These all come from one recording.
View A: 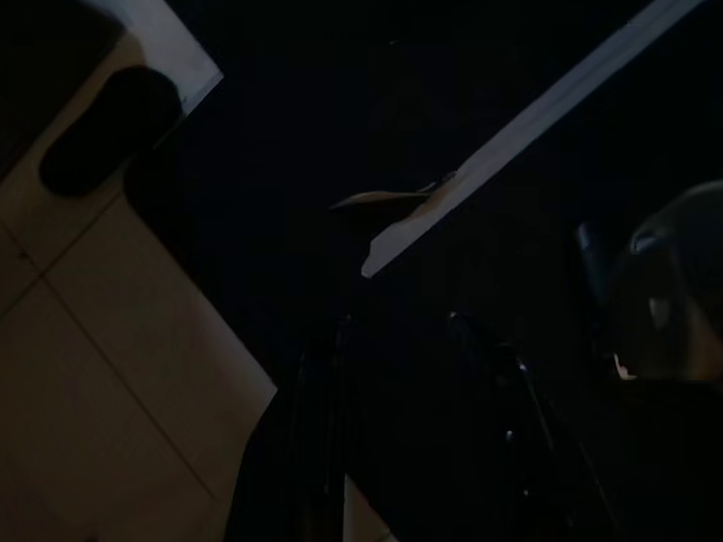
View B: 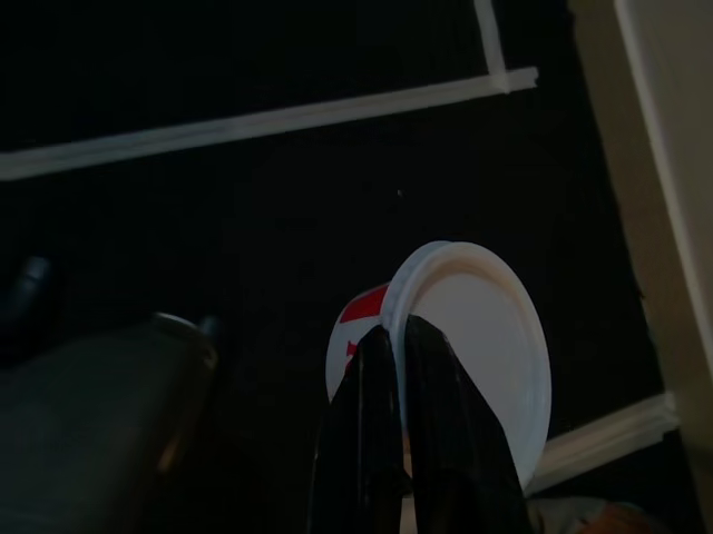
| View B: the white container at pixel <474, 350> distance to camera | 14.0 cm. |
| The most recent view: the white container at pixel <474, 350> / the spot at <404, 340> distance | 4.8 cm. |
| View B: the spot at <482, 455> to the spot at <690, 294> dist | 73.7 cm. |
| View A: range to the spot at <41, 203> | 60.9 cm. |
